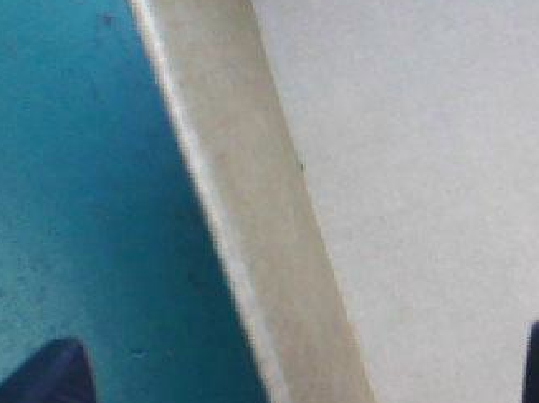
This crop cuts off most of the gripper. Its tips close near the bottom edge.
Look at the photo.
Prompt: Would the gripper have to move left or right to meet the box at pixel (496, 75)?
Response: right

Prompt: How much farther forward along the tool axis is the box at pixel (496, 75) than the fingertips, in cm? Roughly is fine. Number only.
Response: 13

